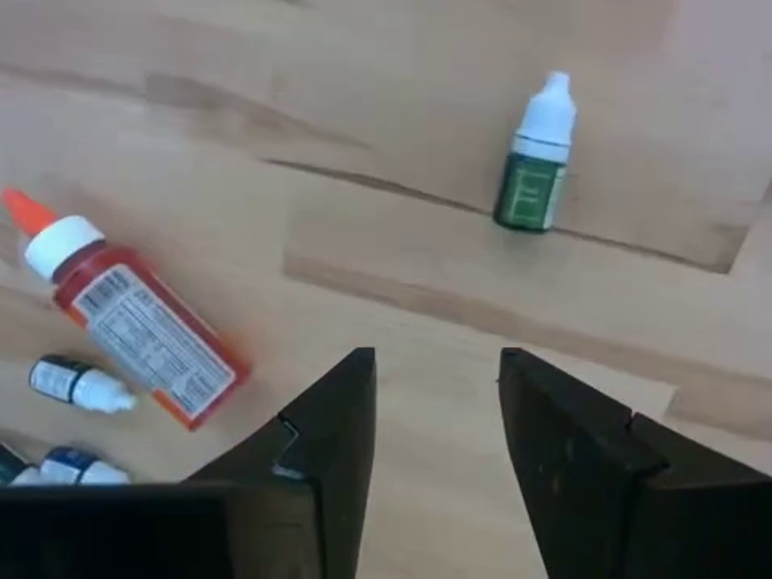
<question>Suppose the tiny bottle at (x=541, y=145) is pushed on its right side, camera view. Does it slide toward the small whitish bottle at (x=66, y=378)?</question>
<answer>yes</answer>
<question>Which way, right or left, should the tiny bottle at (x=541, y=145) be pushed, as seen from the camera, to bring it to the middle of the picture?</question>
<answer>left</answer>
<question>Which of the small whitish bottle at (x=66, y=378) or the tiny bottle at (x=541, y=145) could a straight wire from the camera reach using the shorter length?</question>
<answer>the tiny bottle</answer>
<question>If the camera moved only as far as the small whitish bottle at (x=66, y=378) is away, would it still fall short of the tiny bottle at (x=541, y=145)?</question>
<answer>no</answer>
